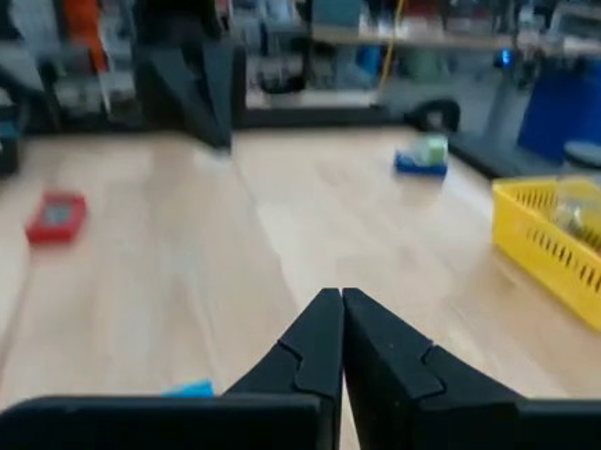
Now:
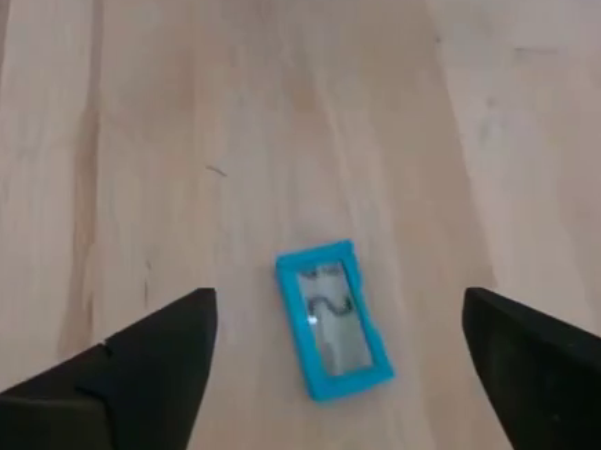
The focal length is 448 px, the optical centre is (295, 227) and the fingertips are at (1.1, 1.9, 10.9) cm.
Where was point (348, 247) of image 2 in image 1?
[207, 383]
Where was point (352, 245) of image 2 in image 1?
[210, 380]
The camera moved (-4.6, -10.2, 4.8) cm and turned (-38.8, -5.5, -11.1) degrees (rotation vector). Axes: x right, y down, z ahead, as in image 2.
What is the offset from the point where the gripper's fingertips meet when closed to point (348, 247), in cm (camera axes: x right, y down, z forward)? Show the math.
In image 1: (207, 383)
Lens distortion: small
With the camera's turn undone = (207, 383) rotated by (38.8, 5.5, 11.1) degrees = (254, 53)
Disparity in y = 53 - 247 = -194 px
Pixels from centre = 53 - 227 = -174 px
Depth = (focal length · move down - pixels from centre · move ahead) / disparity = (448 · (-10.2) - (-174) · 4.8) / (-194) = (-4569.6 - (-835.2)) / (-194) = -3734.4 / (-194) = 19.2 cm
Right of the camera = (x - centre x) · depth / focal length = (348 - 295) · 19.2 / 448 = 2.3 cm
Down from the camera = (y - centre y) · depth / focal length = (247 - 227) · 19.2 / 448 = 0.9 cm
From the fingertips = (right, down, depth) - fingertips = (2.3, 0.9, 19.2) - (1.1, 1.9, 10.9) = (1.2, -1.0, 8.3) cm
Between the fingers? no
